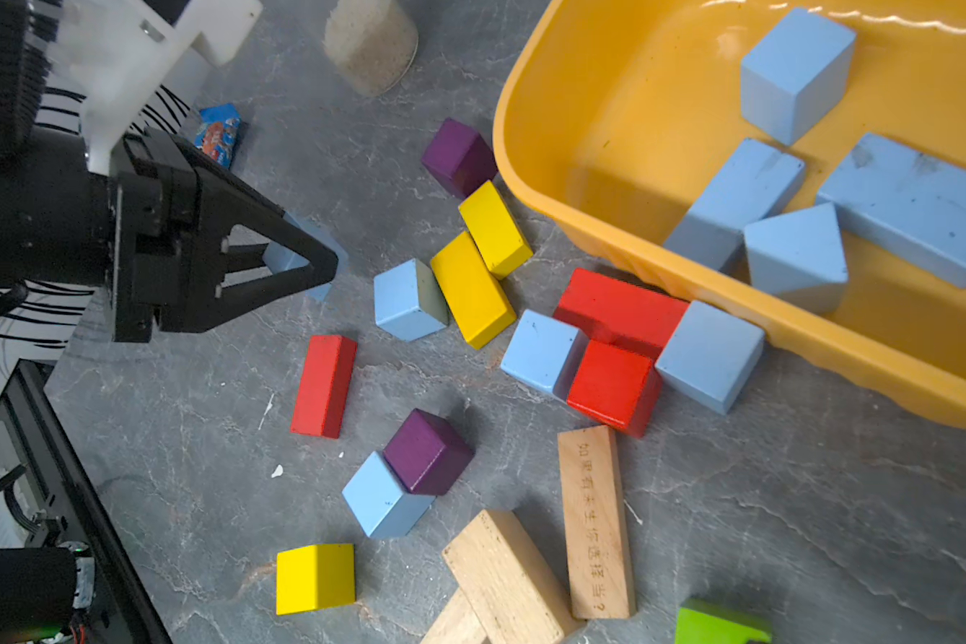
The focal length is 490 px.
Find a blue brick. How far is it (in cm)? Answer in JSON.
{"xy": [713, 350], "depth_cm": 18.8}
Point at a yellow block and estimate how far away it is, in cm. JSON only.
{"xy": [477, 302], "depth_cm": 26.4}
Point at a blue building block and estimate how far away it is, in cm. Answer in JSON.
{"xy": [939, 215], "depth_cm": 17.3}
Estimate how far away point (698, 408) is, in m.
0.213
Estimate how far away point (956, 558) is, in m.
0.165
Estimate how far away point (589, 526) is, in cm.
20.9
